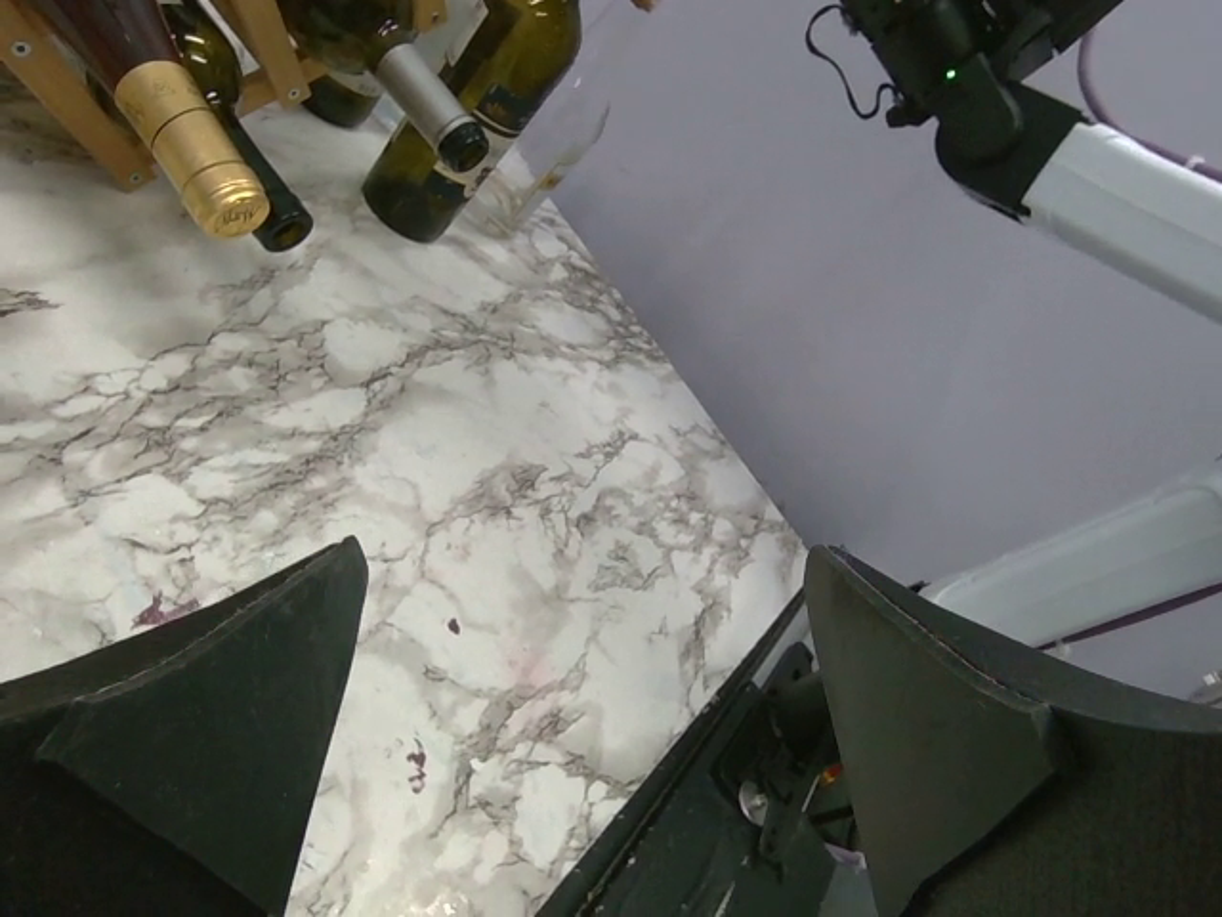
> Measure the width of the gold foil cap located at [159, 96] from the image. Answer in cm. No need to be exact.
3 centimetres
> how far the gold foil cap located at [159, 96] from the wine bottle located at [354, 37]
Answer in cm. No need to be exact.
16 centimetres
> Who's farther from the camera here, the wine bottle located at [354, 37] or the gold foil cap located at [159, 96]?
the wine bottle
